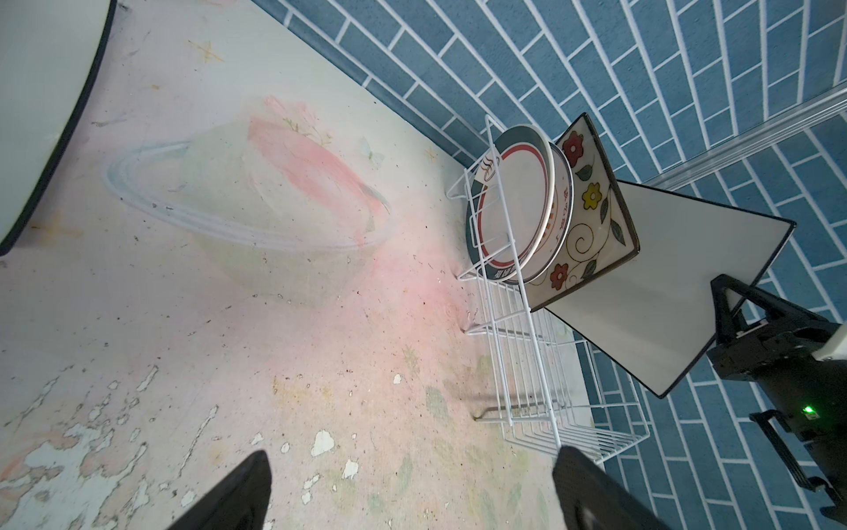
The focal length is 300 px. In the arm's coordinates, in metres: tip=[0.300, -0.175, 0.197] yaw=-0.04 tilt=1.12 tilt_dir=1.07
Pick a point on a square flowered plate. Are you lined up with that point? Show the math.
Square flowered plate: pixel (601, 238)
Spot straight below the gripper: (243, 448)
Error right in the image ≈ 0.311 m
Error up in the image ≈ 0.219 m
Image right, in the arm's axes = (cos(yaw), sin(yaw)) = (cos(-0.04), sin(-0.04)) = (0.999, -0.040)
Image up, in the arm's axes = (-sin(yaw), cos(yaw)) = (0.040, 0.999)
Move = error right · image right + error up · image up = 0.311 · (0.999, -0.040) + 0.219 · (0.040, 0.999) = (0.319, 0.206) m
Target = tip + move = (0.300, -0.175) + (0.319, 0.206) = (0.619, 0.031) m
Distance to move = √(0.319² + 0.206²) = 0.380 m
Lined up (within 0.02 m)? 0.380 ≥ 0.02, so no
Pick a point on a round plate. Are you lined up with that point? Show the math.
Round plate: pixel (557, 227)
Spot straight below the gripper: (243, 448)
Error right in the image ≈ 0.257 m
Error up in the image ≈ 0.224 m
Image right, in the arm's axes = (cos(yaw), sin(yaw)) = (cos(-0.04), sin(-0.04)) = (0.999, -0.040)
Image up, in the arm's axes = (-sin(yaw), cos(yaw)) = (0.040, 0.999)
Move = error right · image right + error up · image up = 0.257 · (0.999, -0.040) + 0.224 · (0.040, 0.999) = (0.266, 0.213) m
Target = tip + move = (0.300, -0.175) + (0.266, 0.213) = (0.566, 0.038) m
Distance to move = √(0.266² + 0.213²) = 0.341 m
Lined up (within 0.02 m)? 0.341 ≥ 0.02, so no
